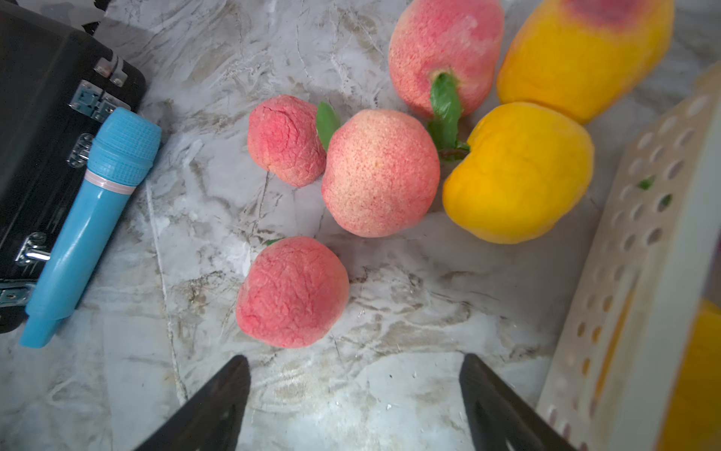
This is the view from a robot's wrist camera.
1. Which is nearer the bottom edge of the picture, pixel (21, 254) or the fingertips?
The fingertips
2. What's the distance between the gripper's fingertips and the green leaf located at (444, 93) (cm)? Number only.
14.6
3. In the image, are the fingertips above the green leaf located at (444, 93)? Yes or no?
No
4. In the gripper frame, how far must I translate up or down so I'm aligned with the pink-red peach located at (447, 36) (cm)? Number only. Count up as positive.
11.1
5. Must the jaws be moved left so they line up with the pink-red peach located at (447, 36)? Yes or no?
No
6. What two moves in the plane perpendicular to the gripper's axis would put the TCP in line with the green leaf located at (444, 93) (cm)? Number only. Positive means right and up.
(5.2, 8.6)
